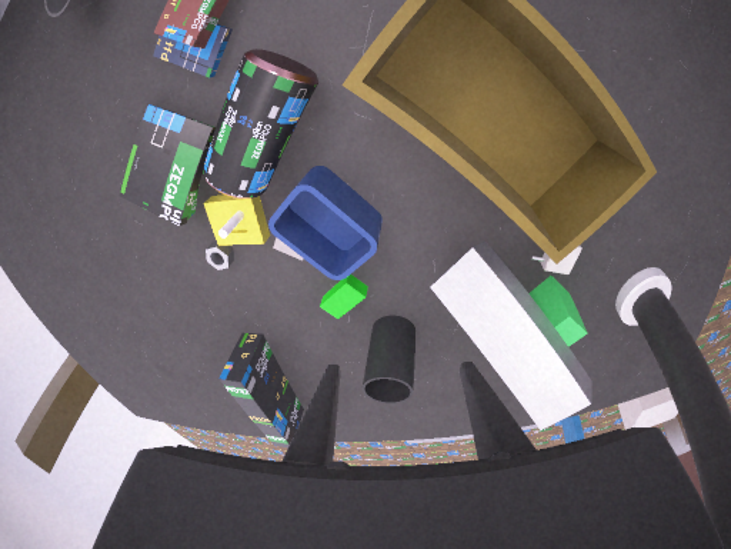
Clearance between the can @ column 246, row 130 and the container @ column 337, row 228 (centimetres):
2.0 cm
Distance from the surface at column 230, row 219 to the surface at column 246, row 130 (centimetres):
11.2 cm
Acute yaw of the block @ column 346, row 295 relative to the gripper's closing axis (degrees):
49°
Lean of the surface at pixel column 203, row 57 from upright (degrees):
90°
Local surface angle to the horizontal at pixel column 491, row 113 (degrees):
0°
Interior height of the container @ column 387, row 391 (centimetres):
9.3 cm
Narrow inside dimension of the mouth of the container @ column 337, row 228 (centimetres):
5.5 cm
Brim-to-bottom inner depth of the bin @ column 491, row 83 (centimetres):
8.1 cm
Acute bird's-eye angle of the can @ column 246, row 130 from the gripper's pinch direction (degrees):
58°
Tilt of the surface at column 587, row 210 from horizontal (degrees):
90°
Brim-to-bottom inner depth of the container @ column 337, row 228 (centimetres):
4.4 cm
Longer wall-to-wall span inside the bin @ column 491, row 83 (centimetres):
18.8 cm
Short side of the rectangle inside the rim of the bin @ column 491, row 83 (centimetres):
9.7 cm
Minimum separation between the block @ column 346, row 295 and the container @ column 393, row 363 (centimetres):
4.6 cm
